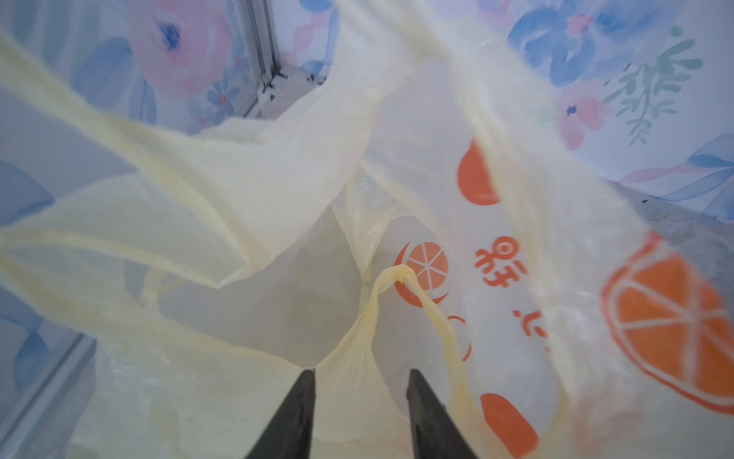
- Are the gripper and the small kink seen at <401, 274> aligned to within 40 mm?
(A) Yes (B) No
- (B)
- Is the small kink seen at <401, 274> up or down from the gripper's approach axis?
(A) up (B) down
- (B)
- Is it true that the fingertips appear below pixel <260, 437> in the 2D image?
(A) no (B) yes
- (A)
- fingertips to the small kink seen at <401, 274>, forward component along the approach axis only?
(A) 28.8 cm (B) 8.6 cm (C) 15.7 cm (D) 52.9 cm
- (C)
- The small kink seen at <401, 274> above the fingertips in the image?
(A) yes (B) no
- (A)
